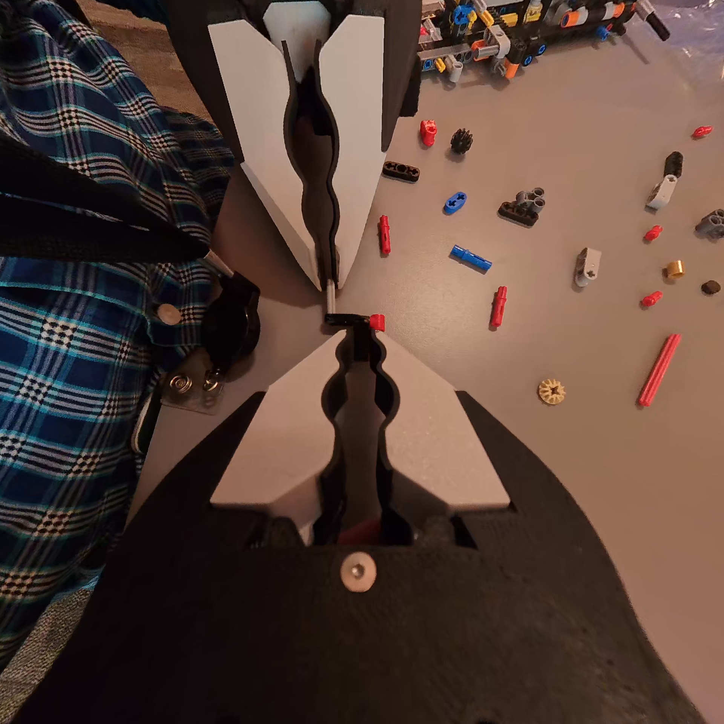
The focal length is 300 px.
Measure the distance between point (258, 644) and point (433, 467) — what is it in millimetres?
45

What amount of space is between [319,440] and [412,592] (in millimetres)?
39

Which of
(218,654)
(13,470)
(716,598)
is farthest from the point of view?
(716,598)

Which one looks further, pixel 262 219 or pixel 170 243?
pixel 262 219

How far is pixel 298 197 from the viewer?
0.134 metres

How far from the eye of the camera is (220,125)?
12.0 centimetres

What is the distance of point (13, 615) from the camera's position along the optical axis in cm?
10.0

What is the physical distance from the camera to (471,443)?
7.7 centimetres

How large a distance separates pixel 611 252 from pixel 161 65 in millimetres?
1866

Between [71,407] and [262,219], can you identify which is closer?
[71,407]

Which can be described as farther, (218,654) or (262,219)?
(262,219)

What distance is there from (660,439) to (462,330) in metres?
0.112

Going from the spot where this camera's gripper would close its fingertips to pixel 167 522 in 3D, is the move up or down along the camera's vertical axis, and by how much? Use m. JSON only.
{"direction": "down", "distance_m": 0.046}

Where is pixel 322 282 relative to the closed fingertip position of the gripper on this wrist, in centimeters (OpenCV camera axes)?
(-2.1, -2.7, 0.8)

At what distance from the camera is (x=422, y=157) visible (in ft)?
0.655

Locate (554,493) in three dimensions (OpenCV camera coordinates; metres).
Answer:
(0.042, 0.029, 0.066)

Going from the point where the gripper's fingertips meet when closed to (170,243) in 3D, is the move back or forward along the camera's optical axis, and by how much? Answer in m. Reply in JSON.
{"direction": "back", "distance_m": 0.047}

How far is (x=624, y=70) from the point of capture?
0.758 ft

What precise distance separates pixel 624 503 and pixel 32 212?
0.792 ft

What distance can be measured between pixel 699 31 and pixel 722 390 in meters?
0.304

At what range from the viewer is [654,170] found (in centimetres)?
20.4

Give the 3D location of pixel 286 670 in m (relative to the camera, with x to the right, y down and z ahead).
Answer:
(-0.010, 0.040, 0.040)

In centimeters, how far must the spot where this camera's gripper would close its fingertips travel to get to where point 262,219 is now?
9.7

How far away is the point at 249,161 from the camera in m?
0.126

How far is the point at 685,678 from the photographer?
12.5 centimetres

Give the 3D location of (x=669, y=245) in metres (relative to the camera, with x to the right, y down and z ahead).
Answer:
(0.190, -0.072, 0.187)

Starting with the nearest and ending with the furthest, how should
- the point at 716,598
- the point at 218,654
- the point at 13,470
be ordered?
the point at 218,654
the point at 13,470
the point at 716,598
